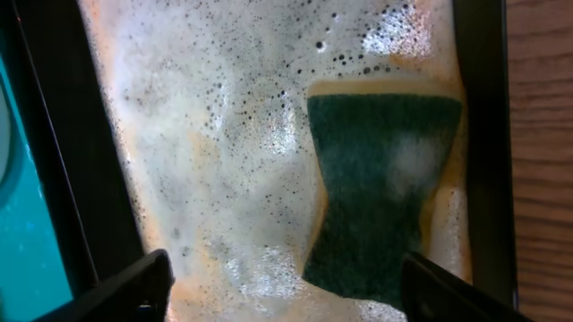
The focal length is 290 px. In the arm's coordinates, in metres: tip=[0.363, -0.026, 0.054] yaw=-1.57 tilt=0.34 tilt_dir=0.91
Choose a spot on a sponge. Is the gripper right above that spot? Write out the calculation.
Sponge: pixel (382, 133)
Going straight down, the gripper lands at: (311, 210)
Error right in the image ≈ 0.029 m
Error up in the image ≈ 0.041 m
Image right, in the arm's axes = (cos(yaw), sin(yaw)) = (cos(-1.57), sin(-1.57)) = (0.001, -1.000)
Image up, in the arm's axes = (-sin(yaw), cos(yaw)) = (1.000, 0.001)
Move = error right × image right + error up × image up = 0.029 × (0.001, -1.000) + 0.041 × (1.000, 0.001) = (0.041, -0.029) m
New position = tip + move = (0.363, -0.026) + (0.041, -0.029) = (0.404, -0.055) m
Distance to move = √(0.041² + (-0.029)²) = 0.050 m
Lined up (within 0.02 m)? 0.050 ≥ 0.02, so no
